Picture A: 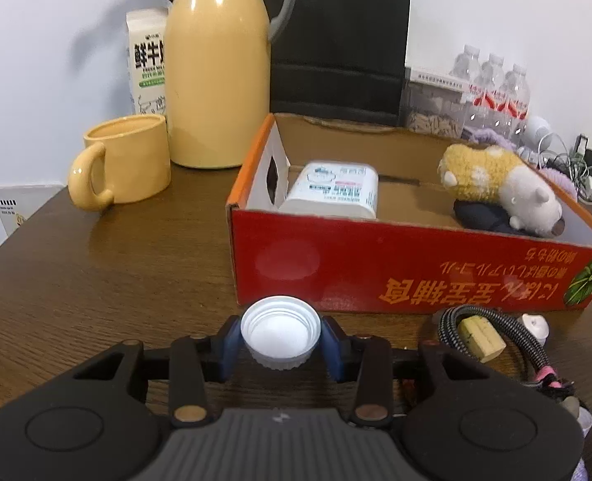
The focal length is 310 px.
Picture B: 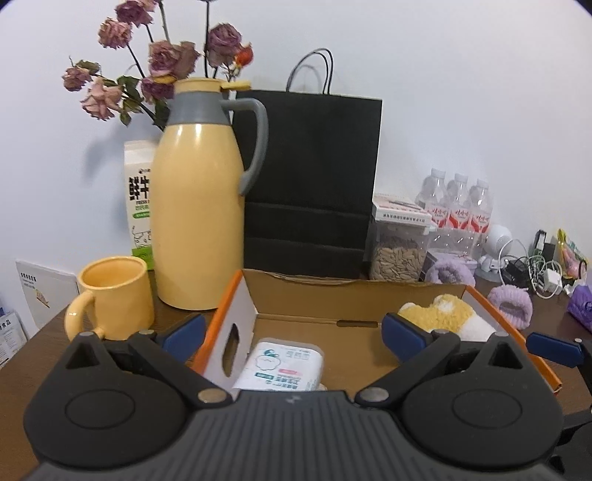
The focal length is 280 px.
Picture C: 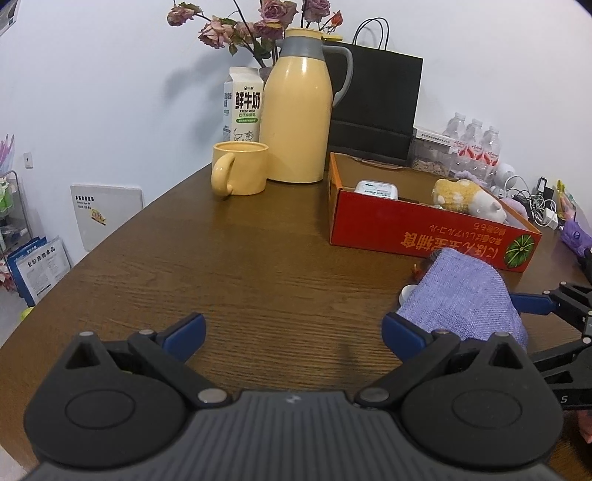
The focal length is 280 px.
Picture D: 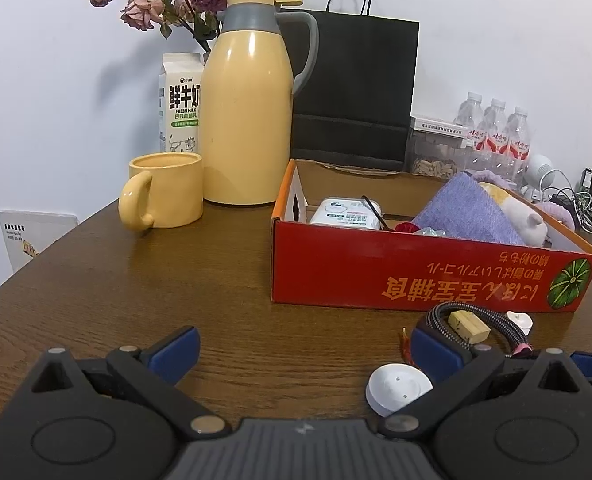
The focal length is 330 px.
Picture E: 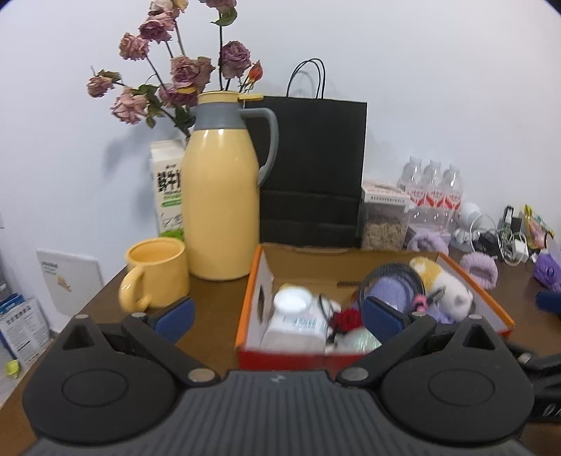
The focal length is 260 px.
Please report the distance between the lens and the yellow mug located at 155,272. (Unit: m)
about 0.328 m
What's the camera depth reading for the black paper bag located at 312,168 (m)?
about 0.515 m
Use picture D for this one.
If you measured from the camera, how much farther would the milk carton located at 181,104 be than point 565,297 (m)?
about 0.245 m
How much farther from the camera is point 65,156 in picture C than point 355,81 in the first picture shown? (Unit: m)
0.376 m
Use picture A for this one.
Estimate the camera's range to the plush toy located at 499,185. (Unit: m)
about 0.249 m
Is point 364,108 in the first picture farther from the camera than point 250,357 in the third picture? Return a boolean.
true
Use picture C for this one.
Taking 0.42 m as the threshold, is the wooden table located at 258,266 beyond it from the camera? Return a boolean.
false
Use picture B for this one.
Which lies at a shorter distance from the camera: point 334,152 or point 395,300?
point 395,300
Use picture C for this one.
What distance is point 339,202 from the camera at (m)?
about 0.296 m
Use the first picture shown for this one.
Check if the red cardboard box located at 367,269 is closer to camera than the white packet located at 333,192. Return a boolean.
true
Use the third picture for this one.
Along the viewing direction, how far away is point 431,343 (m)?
about 0.093 m
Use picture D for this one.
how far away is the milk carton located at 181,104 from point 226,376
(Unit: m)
about 0.453 m
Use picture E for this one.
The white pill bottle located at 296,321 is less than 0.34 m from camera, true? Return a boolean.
true
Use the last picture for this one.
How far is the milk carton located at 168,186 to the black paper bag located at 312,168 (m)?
about 0.289 m
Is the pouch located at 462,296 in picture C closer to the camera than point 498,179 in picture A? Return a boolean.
true
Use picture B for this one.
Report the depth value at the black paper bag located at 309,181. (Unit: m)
about 0.449 m
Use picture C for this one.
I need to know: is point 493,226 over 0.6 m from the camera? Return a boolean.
false
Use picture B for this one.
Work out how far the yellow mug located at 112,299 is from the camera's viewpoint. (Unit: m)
about 0.254 m
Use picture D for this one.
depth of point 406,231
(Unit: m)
about 0.320 m
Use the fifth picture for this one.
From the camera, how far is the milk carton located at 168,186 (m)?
about 0.475 m
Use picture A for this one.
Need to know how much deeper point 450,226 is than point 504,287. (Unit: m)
about 0.118 m
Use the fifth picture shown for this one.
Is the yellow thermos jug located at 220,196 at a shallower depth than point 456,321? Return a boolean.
false
